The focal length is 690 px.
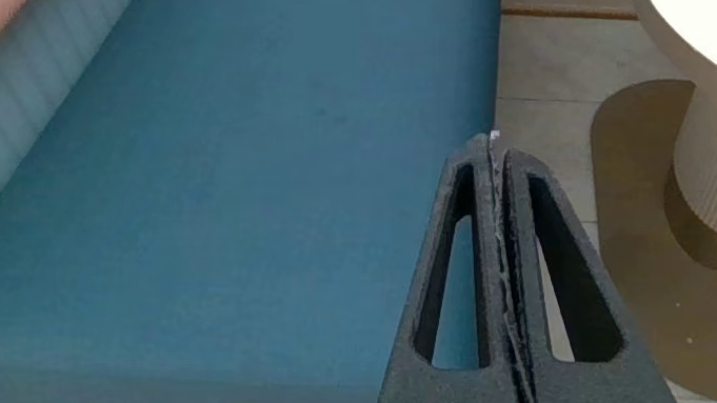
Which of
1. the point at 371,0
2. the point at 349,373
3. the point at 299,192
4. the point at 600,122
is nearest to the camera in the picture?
the point at 349,373

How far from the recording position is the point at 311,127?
767 mm

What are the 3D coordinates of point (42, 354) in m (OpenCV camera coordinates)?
(-0.261, 0.127, 0.604)

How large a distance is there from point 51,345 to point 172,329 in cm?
9.9

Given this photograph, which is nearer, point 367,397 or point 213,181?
point 367,397

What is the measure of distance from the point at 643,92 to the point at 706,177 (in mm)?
439

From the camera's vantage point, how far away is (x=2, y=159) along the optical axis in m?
0.751

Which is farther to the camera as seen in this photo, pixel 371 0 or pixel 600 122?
pixel 600 122

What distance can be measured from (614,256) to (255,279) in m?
0.733

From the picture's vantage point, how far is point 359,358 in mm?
579

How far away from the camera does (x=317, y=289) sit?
627mm

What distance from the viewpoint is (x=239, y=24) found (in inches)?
35.80

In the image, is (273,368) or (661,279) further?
(661,279)

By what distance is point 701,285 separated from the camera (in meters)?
1.087

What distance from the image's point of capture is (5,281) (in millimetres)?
666

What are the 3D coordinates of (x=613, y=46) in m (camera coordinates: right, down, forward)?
(0.585, -0.356, 1.526)

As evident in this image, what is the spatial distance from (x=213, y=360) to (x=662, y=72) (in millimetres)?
1235

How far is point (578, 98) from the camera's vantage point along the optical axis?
4.677ft

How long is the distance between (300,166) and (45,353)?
286 millimetres

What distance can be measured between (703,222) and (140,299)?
2.862 feet

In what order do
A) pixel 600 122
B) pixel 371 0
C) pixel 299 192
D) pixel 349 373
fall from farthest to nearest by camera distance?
pixel 600 122, pixel 371 0, pixel 299 192, pixel 349 373

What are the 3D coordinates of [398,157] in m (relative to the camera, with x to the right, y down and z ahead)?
(0.043, -0.047, 0.726)

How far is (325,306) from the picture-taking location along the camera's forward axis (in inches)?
24.19
